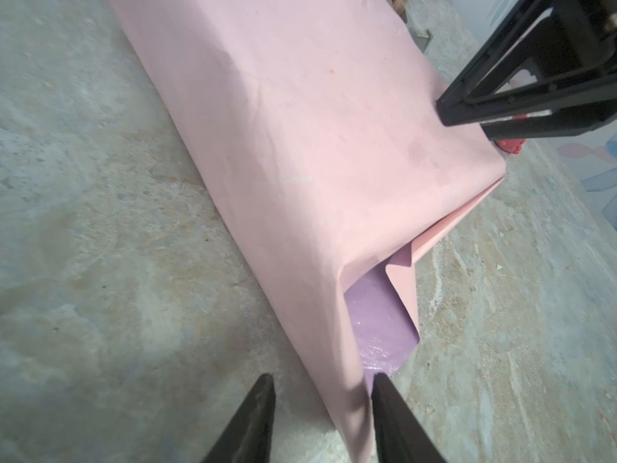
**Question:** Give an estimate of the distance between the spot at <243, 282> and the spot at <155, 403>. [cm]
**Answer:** I'd say 5.7 cm.

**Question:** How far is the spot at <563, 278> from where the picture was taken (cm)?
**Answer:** About 27.2 cm.

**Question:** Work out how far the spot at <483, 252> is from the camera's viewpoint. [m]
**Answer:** About 0.234 m from the camera.

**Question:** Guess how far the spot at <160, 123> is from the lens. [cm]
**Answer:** That's 15.6 cm.

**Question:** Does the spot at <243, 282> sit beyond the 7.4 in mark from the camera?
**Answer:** No

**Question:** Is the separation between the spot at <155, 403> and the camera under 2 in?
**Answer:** No

